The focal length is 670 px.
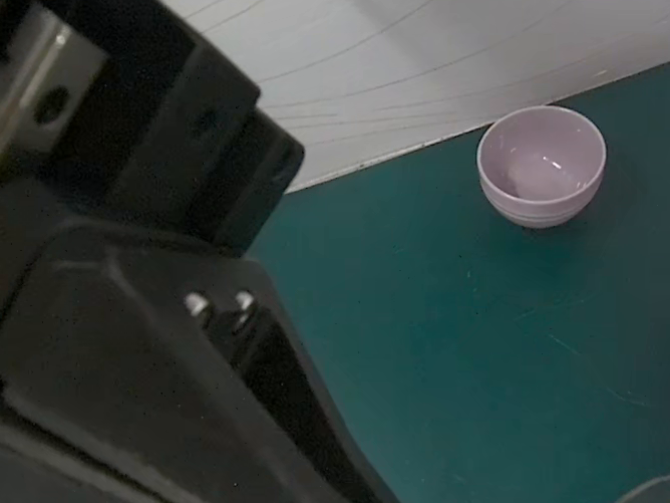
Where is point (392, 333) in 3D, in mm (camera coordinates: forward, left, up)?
(630, -57, -75)

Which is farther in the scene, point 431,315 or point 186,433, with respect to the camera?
point 431,315

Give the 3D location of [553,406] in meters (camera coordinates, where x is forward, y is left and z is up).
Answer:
(0.552, -0.188, -0.124)

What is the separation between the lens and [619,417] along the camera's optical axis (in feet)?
1.75

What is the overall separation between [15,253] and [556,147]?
678mm

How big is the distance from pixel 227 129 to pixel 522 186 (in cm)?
60.5

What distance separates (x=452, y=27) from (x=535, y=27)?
96 millimetres

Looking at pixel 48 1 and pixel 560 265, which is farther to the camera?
pixel 560 265

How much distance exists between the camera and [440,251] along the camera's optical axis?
67.7 cm

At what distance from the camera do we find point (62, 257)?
0.318ft

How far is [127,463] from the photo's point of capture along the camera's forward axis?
0.327ft

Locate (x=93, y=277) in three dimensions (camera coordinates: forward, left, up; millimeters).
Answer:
(98, 33, -4)

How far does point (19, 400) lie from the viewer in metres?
0.10

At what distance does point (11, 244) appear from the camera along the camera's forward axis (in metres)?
0.10

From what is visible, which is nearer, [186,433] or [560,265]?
[186,433]

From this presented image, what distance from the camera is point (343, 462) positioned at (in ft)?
0.43

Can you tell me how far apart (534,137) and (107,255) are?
0.67 metres

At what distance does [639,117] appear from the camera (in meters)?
0.73

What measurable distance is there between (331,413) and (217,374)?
0.04 metres

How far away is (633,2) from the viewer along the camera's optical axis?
0.76 metres

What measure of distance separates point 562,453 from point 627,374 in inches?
3.55
